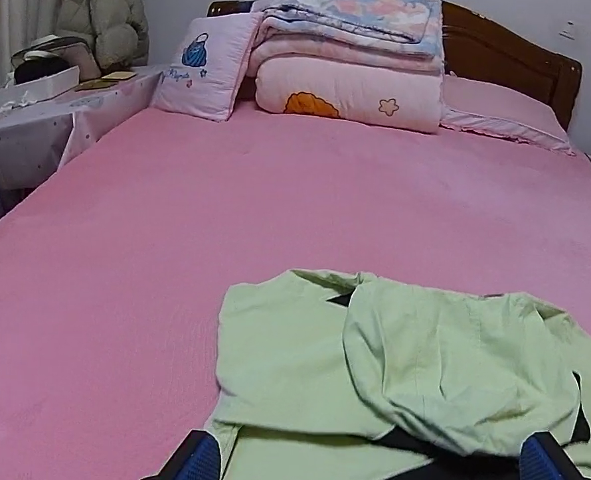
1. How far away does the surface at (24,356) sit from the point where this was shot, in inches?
Approximately 18.2 in.
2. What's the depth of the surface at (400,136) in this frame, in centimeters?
About 127.6 cm from the camera.
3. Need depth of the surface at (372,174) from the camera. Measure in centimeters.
I'd say 97.8 cm.
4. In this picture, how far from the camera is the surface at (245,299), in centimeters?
Close to 51.8 cm.
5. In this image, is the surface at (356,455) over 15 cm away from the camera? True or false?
true
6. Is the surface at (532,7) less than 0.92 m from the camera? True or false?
false
